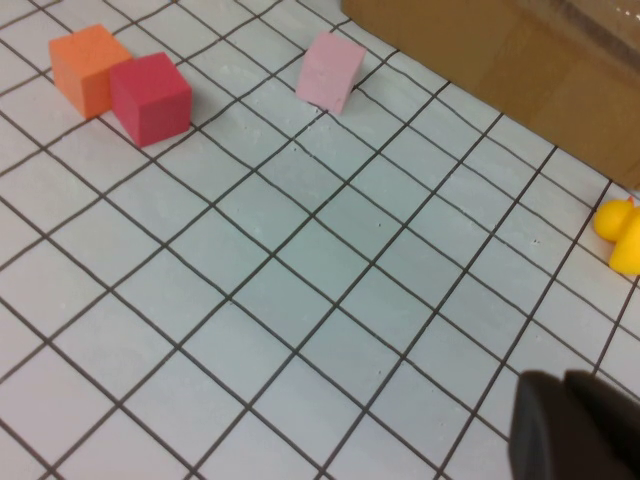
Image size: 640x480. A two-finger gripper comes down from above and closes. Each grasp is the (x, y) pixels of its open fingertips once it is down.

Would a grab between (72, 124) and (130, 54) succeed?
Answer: Yes

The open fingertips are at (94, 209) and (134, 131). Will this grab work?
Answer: No

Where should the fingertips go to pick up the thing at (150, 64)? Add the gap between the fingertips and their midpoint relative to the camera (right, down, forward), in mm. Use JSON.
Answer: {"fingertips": [[59, 110], [199, 123]], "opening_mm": 82, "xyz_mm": [-115, -84, 377]}

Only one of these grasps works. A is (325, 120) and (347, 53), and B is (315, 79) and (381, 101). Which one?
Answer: A

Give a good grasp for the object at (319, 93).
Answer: [[289, 64], [364, 97]]

